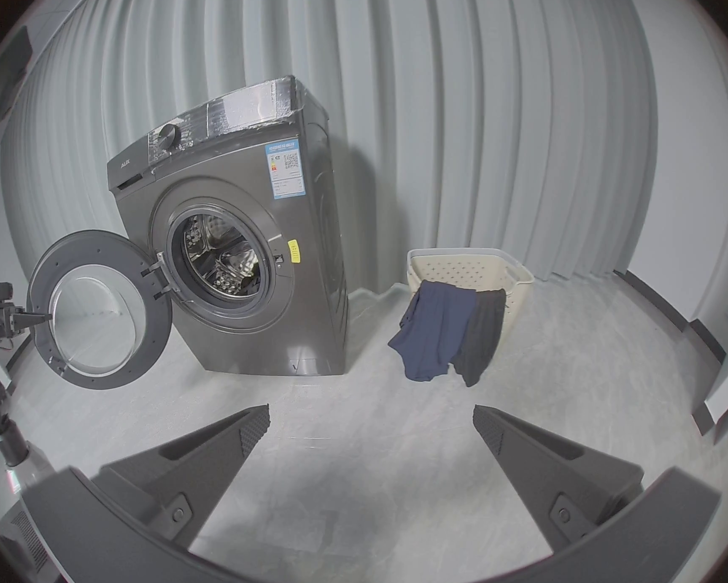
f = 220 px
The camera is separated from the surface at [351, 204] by 96.8cm.
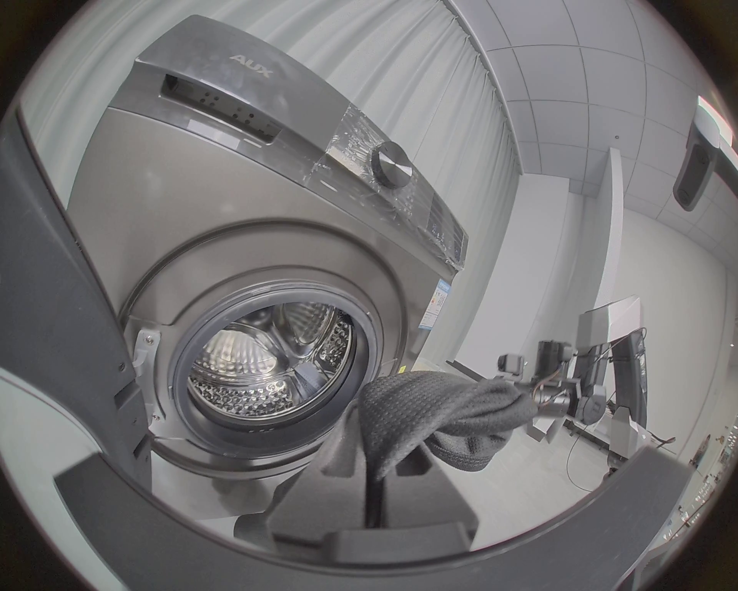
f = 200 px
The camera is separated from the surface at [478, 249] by 176.3cm.
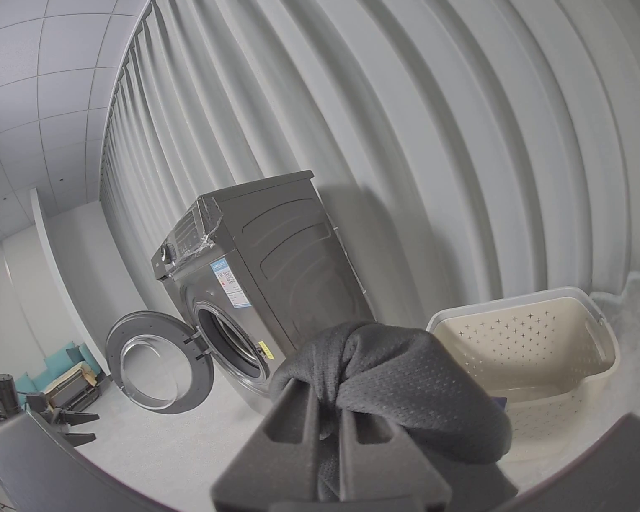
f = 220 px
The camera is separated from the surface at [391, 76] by 54.3cm.
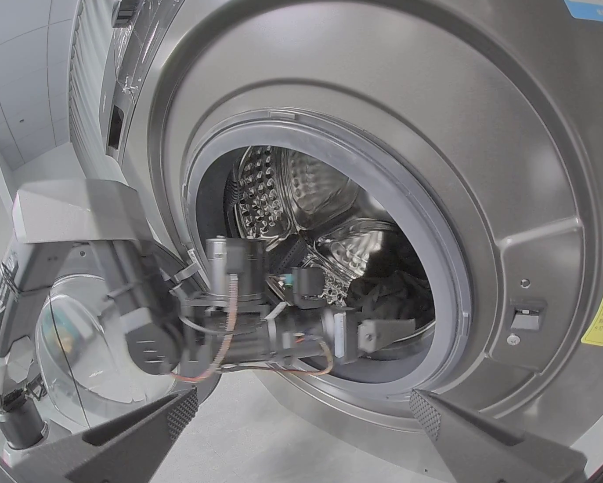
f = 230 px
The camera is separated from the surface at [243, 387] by 68.9cm.
